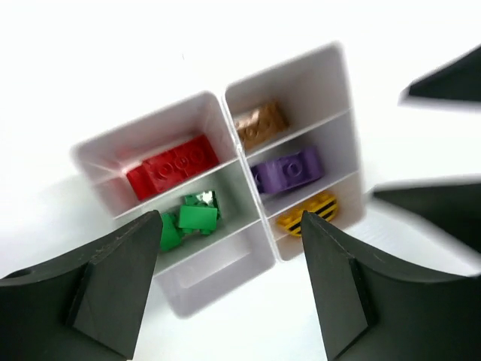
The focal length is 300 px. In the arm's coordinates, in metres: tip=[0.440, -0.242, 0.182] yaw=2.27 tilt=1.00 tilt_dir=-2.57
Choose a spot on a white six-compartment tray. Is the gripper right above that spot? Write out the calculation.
White six-compartment tray: pixel (204, 268)
Where the gripper would land: (209, 216)
Offset right in the picture ≈ 0.001 m
Offset up in the picture ≈ -0.055 m
Picture right, in the arm's axes = (cos(yaw), sin(yaw)) = (cos(2.27), sin(2.27)) = (-0.644, 0.765)
Picture up, in the arm's axes = (-sin(yaw), cos(yaw)) = (-0.765, -0.644)
Move = offset right × picture right + offset up × picture up = 0.001 × (-0.644, 0.765) + (-0.055) × (-0.765, -0.644) = (0.041, 0.036) m
Target = tip + move = (0.440, -0.242) + (0.041, 0.036) = (0.481, -0.206) m
Length of the move = √(0.041² + 0.036²) = 0.055 m
Lined up (within 0.02 m)? 0.055 ≥ 0.02, so no
